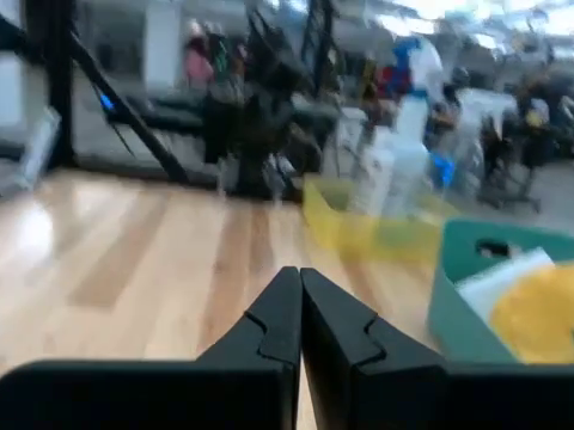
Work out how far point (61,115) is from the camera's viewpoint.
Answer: 67.8 centimeters, roughly.
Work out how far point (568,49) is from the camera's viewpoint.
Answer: 466.3 centimeters, roughly.
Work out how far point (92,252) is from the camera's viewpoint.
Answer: 45.6 centimeters, roughly.
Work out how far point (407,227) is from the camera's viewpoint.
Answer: 59.3 centimeters, roughly.
